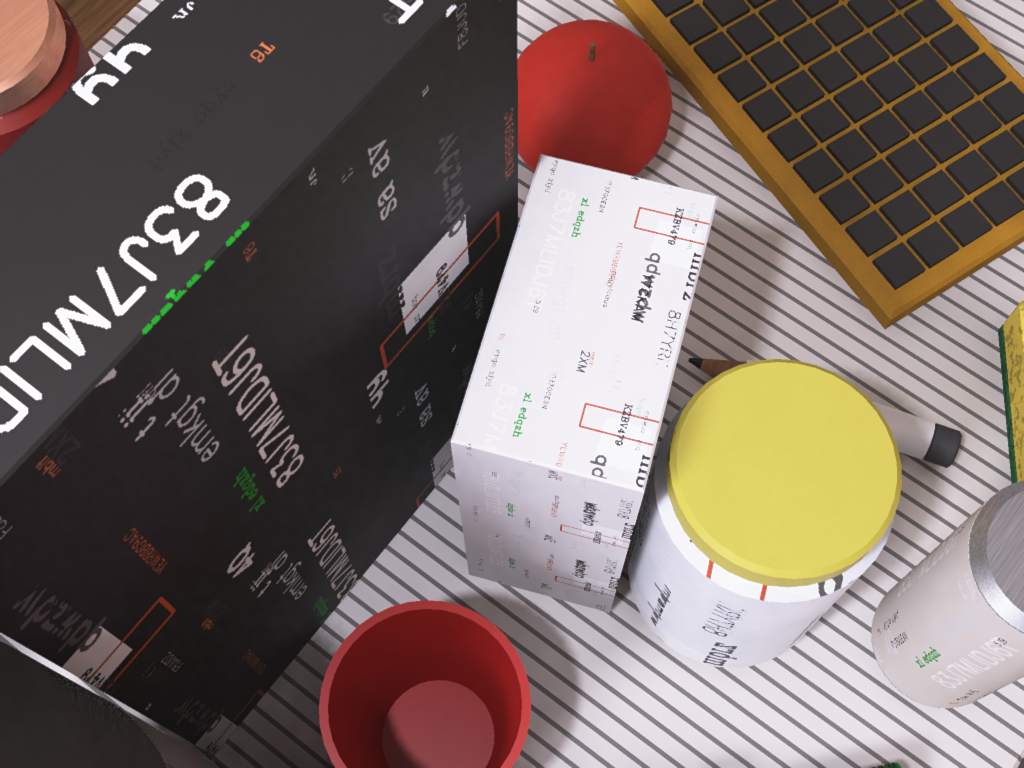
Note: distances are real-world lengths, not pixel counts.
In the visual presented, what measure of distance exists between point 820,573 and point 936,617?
0.237 ft

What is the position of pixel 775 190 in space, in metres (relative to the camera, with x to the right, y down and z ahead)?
(0.119, -0.088, 0.609)

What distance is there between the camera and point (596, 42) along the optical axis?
56.6 centimetres

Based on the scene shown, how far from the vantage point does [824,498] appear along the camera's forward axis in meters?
0.41

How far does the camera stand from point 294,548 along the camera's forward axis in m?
0.45

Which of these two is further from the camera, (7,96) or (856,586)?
(856,586)

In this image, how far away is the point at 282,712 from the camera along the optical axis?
0.53 m

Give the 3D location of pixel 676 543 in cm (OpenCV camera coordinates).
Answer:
(5.3, 5.1, 43.0)

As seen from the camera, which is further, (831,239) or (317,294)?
(831,239)

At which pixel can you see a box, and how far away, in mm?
[576, 378], 406 mm

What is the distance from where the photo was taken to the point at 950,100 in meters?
0.61

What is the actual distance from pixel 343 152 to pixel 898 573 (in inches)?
13.26

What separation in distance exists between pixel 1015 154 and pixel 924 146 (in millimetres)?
40

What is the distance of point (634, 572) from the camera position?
1.705ft

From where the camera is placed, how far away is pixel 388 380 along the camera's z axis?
43.0 cm

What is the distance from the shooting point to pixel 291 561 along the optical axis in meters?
0.46

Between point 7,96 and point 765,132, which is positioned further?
point 765,132

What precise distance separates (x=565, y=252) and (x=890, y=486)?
0.12 m
